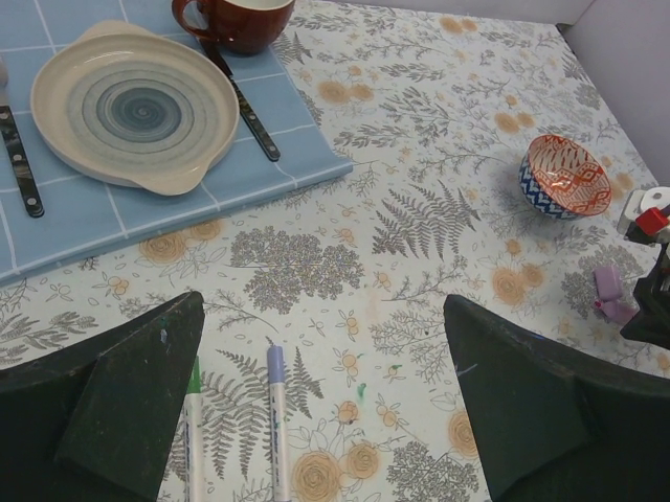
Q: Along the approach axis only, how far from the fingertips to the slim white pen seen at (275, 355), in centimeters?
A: Moving straight along its axis, the tool tip reaches the level of the slim white pen seen at (275, 355) after 7.5 cm.
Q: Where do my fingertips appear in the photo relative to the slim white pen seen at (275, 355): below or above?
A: The fingertips appear above the slim white pen seen at (275, 355) in the photo.
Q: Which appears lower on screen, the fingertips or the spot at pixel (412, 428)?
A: The spot at pixel (412, 428) is lower in the photo.
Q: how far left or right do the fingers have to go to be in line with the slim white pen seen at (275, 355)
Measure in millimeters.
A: The lateral shift required before the jaws line up with the slim white pen seen at (275, 355) is 42 mm to the left.
